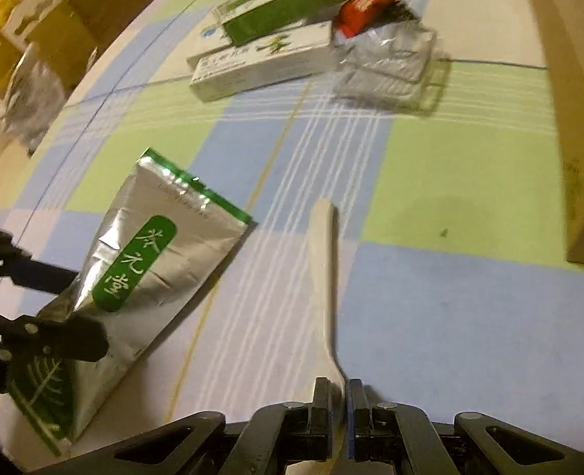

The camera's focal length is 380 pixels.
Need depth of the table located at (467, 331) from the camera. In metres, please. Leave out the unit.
0.160

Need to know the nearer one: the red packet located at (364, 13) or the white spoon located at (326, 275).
white spoon

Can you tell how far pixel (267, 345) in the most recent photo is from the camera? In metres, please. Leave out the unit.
0.190

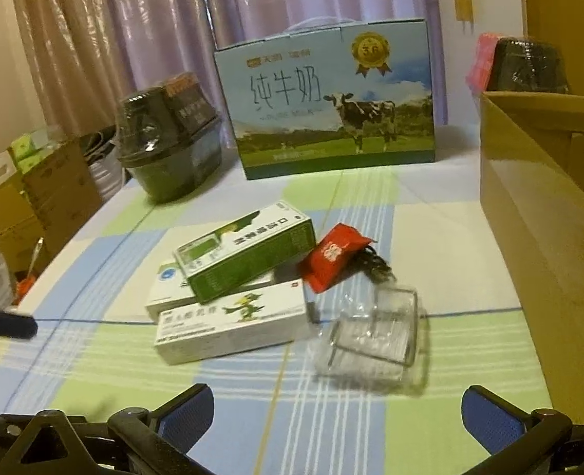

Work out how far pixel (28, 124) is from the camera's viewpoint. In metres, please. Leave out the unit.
1.633

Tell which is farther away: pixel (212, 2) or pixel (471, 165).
pixel (212, 2)

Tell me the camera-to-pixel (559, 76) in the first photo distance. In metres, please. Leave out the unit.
0.182

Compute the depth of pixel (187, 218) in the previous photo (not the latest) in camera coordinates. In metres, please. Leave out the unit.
0.218

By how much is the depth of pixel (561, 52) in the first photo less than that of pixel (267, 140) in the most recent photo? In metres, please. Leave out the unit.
0.361

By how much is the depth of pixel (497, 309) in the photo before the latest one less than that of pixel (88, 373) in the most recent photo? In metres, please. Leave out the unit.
0.147

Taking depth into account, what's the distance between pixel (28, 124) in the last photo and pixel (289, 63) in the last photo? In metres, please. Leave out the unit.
1.869

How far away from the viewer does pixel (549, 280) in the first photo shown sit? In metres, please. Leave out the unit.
0.157

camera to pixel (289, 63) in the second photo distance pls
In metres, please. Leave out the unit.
0.463

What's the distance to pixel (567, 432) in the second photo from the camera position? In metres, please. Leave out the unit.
0.062

